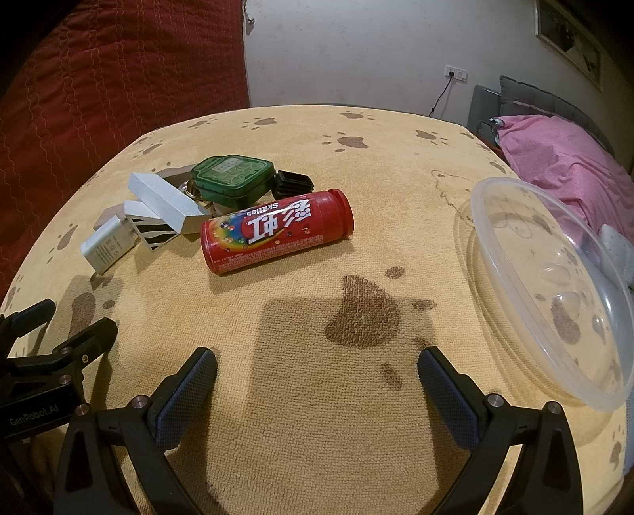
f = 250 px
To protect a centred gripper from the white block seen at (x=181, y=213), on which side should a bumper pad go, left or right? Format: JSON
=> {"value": "left"}
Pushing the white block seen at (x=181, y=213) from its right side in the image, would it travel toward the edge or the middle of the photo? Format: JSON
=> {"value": "the edge"}
